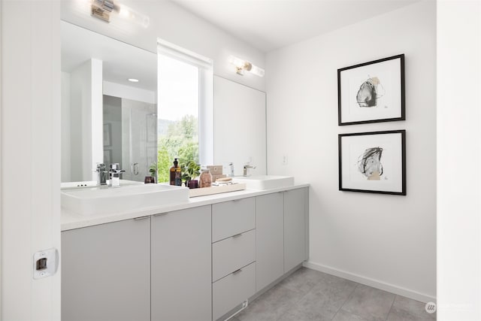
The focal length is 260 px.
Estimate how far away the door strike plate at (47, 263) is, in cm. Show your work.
Edges: (45, 249), (45, 277)
Physical size: about 6.3 cm
Size in pixels = 277 - 249 = 28 px
Distance = focal length * physical size / size in pixels = 260 * 6.3 / 28 = 58.5 cm
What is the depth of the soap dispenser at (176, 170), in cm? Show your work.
Edges: (175, 158), (175, 185)
Physical size: about 20.8 cm
Size in pixels = 185 - 158 = 27 px
Distance = focal length * physical size / size in pixels = 260 * 20.8 / 27 = 200.3 cm
